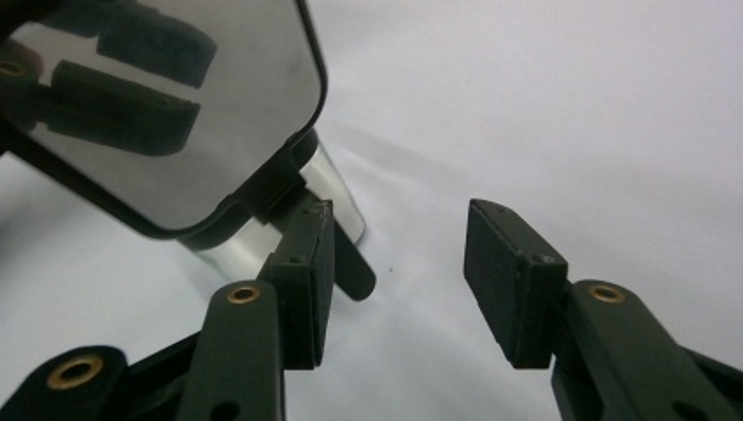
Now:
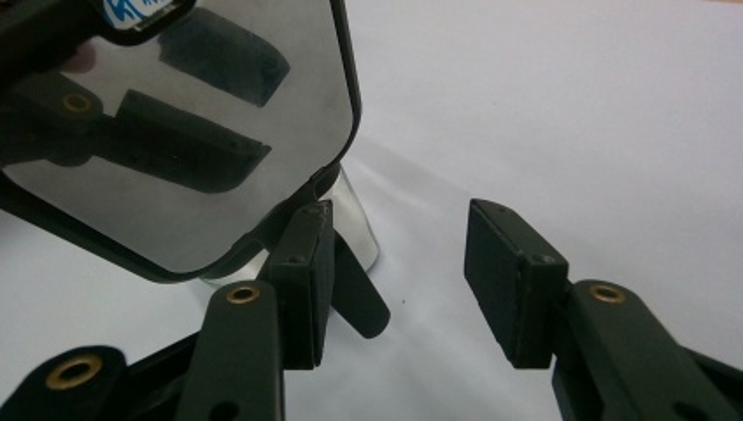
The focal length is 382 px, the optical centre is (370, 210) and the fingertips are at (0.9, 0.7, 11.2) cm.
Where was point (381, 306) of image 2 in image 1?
[369, 275]
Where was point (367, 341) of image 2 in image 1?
[356, 304]
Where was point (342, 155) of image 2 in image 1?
[313, 121]
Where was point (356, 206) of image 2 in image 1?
[338, 181]
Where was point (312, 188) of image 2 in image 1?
[290, 156]
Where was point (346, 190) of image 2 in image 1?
[325, 164]
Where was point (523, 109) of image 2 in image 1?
[497, 86]
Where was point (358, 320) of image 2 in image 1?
[348, 288]
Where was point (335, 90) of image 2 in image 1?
[299, 54]
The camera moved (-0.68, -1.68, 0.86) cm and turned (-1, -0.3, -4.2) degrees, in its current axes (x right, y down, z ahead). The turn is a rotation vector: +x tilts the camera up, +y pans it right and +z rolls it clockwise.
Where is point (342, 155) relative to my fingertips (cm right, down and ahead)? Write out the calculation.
In image 1: (313, 121)
Lens distortion: small
With the camera's turn undone = (313, 121) rotated by (1, 0.3, 4.2) degrees = (322, 110)
Disparity in y = 110 − 155 = -45 px
Pixels from centre = 110 − 210 = -100 px
Depth = (focal length × move down − pixels from centre × move ahead) / disparity = (382 × (-1.68) − (-100) × 0.86) / (-45) = (-641.76 − (-86)) / (-45) = -555.76 / (-45) = 12.4 cm
Right of the camera = (x − centre x) × depth / focal length = (342 − 370) × 12.4 / 382 = -0.9 cm
Down from the camera = (y − centre y) × depth / focal length = (155 − 210) × 12.4 / 382 = -1.8 cm
From the fingertips = (right, down, depth) − fingertips = (-0.9, -1.8, 12.4) − (0.9, 0.7, 11.2) = (-1.8, -2.5, 1.2) cm
If I closed now, would that point be between the fingertips? no
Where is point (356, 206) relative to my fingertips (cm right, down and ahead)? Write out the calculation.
In image 1: (338, 181)
Lens distortion: small
With the camera's turn undone = (338, 181) rotated by (1, 0.3, 4.2) degrees = (342, 172)
Disparity in y = 172 − 206 = -34 px
Pixels from centre = 172 − 210 = -38 px
Depth = (focal length × move down − pixels from centre × move ahead) / disparity = (382 × (-1.68) − (-38) × 0.86) / (-34) = (-641.76 − (-32.68)) / (-34) = -609.08 / (-34) = 17.9 cm
Right of the camera = (x − centre x) × depth / focal length = (356 − 370) × 17.9 / 382 = -0.7 cm
Down from the camera = (y − centre y) × depth / focal length = (206 − 210) × 17.9 / 382 = -0.2 cm
From the fingertips = (right, down, depth) − fingertips = (-0.7, -0.2, 17.9) − (0.9, 0.7, 11.2) = (-1.6, -0.9, 6.7) cm
If I closed now, would that point be between the fingertips? no
